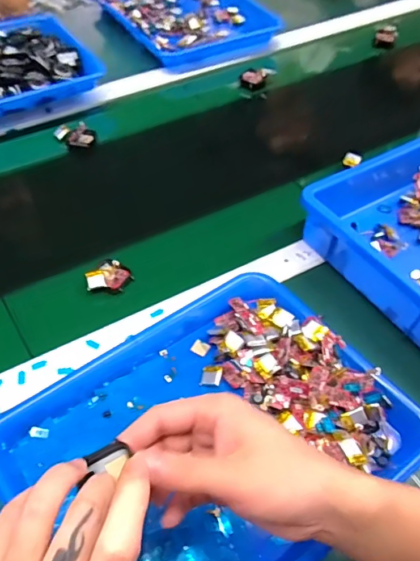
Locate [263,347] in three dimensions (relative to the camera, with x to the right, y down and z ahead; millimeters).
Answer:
(50, 69, 430)

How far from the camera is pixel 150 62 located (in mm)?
849

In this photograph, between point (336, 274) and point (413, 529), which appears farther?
point (336, 274)

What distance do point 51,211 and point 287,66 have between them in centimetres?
81.8

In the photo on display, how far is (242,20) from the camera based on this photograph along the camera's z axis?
0.920 meters

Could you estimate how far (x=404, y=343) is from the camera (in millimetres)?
477

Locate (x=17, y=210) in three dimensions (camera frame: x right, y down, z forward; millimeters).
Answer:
(-484, -160, 1134)

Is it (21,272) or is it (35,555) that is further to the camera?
(21,272)

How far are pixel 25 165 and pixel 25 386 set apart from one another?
0.376 m

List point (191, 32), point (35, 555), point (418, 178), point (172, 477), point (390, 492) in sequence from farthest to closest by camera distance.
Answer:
point (191, 32)
point (418, 178)
point (390, 492)
point (172, 477)
point (35, 555)

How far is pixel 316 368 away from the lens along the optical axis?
1.292 ft

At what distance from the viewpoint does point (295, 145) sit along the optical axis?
1451 millimetres

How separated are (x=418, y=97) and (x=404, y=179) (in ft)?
4.108

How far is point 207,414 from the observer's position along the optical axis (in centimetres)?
25.4

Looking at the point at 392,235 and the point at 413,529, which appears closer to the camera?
the point at 413,529

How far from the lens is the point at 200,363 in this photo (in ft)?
1.419

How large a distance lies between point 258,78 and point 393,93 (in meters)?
1.081

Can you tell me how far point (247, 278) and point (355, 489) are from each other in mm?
271

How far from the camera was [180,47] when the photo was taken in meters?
0.844

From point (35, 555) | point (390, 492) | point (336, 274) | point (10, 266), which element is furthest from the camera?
point (10, 266)

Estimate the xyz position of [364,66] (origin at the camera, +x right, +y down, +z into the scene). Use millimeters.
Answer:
(476, -634, 1629)

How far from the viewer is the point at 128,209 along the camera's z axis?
133.3 centimetres

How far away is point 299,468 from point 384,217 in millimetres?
432
